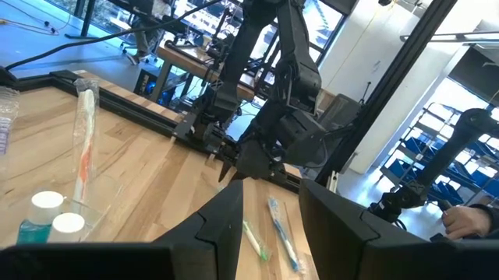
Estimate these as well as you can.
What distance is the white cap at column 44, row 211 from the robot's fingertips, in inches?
8.3 in
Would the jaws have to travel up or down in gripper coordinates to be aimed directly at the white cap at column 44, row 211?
down
